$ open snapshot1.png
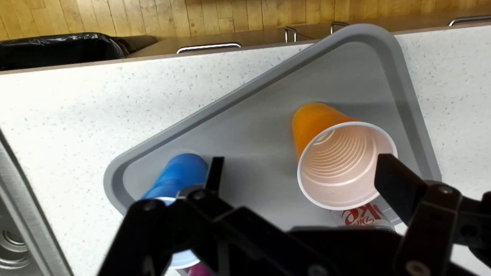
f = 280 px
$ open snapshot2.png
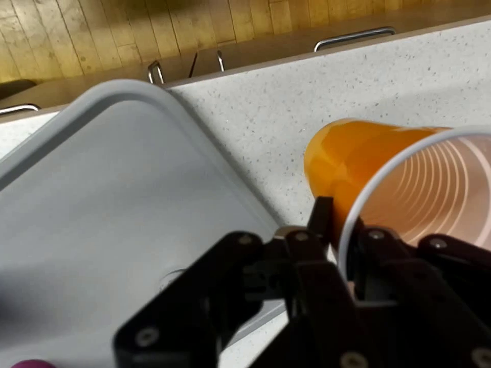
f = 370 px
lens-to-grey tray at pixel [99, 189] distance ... 36.1cm
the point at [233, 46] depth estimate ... 112.1cm
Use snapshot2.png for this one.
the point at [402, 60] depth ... 33.9cm
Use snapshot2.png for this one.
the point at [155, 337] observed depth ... 8.5cm
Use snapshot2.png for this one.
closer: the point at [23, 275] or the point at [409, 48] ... the point at [409, 48]
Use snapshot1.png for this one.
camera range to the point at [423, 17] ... 116.4cm
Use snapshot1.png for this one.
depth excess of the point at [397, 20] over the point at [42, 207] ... 69.7cm
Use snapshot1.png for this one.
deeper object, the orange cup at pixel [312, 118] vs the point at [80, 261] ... the point at [80, 261]
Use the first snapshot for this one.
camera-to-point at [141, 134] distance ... 36.4cm
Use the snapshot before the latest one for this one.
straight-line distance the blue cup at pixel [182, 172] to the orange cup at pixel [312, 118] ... 15.7cm
